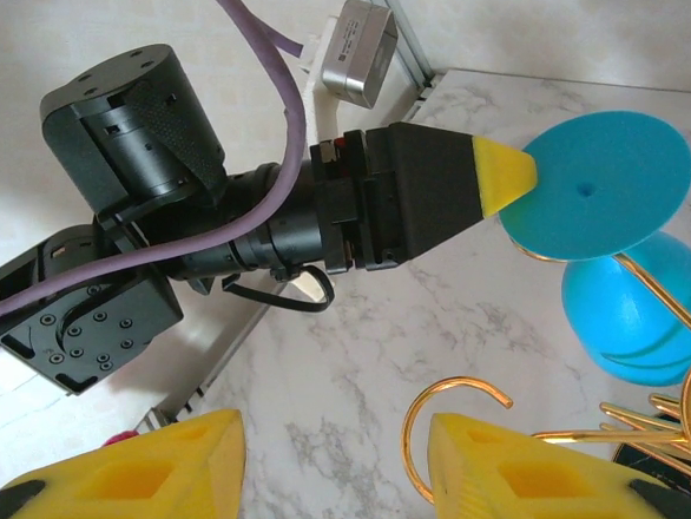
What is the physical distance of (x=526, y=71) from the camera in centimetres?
66.9

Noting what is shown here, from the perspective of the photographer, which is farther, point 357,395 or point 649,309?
point 357,395

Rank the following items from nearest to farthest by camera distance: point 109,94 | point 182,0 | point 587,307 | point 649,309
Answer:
point 109,94, point 649,309, point 587,307, point 182,0

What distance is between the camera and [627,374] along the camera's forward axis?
28.4 centimetres

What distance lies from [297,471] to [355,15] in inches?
19.81

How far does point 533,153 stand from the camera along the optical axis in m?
0.223

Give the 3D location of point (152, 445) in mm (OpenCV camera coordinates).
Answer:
(-31, 30, 74)

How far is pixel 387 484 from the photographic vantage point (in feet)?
1.616

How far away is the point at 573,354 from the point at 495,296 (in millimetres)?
103

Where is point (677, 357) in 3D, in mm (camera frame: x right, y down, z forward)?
(184, 55, 261)

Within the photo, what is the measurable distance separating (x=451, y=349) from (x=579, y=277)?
28.1cm

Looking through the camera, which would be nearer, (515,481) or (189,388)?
(515,481)

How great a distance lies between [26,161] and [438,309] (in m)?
0.500

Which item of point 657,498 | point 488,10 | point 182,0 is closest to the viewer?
point 657,498

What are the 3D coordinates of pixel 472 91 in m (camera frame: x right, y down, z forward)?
(0.196, -0.260, 0.718)

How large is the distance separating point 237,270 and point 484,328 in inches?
13.70

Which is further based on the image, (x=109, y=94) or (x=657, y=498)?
(x=109, y=94)

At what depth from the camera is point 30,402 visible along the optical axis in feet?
0.761

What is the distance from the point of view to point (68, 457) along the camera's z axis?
2.234 feet

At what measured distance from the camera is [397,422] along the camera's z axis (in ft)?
1.706

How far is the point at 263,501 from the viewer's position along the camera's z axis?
558 millimetres

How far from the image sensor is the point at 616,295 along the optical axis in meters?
0.249

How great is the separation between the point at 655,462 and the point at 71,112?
1.511 ft
